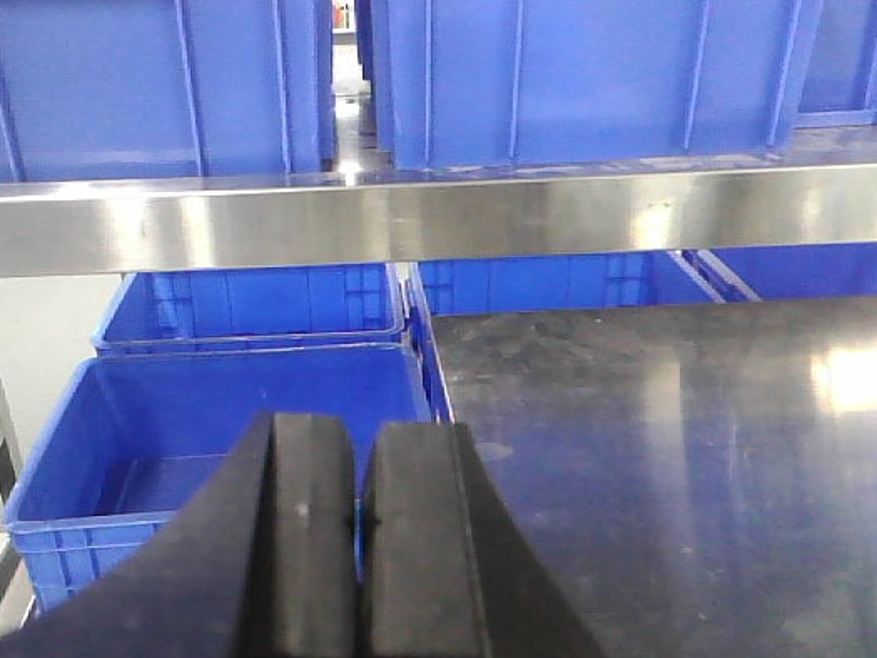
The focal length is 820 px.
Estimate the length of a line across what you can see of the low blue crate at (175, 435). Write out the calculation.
Physical span ≈ 47.3 cm
Edges: (5, 514), (374, 344)
Span in pixels = √((374 − 5)² + (514 − 344)²) = 406 px
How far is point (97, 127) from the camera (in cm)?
60.1
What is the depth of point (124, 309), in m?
1.21
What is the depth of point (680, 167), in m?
0.58
